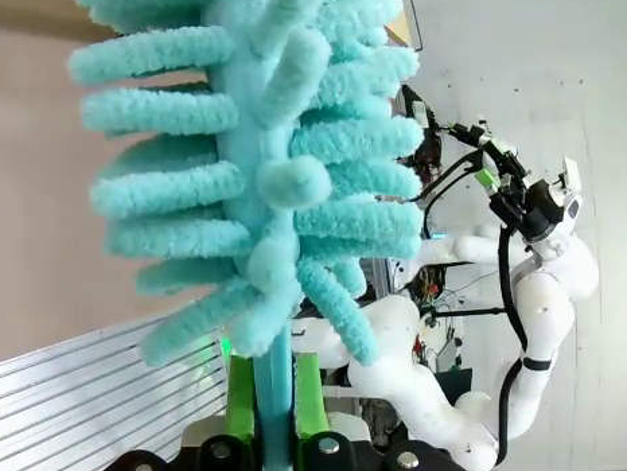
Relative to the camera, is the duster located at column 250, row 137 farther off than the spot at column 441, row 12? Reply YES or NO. NO
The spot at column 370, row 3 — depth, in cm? roughly 10.1 cm
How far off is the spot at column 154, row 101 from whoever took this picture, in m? roughly 0.089 m
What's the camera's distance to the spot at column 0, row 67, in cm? roughly 49.4 cm
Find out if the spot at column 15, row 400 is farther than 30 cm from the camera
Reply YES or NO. YES
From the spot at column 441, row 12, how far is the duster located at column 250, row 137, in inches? roughly 149.9 in
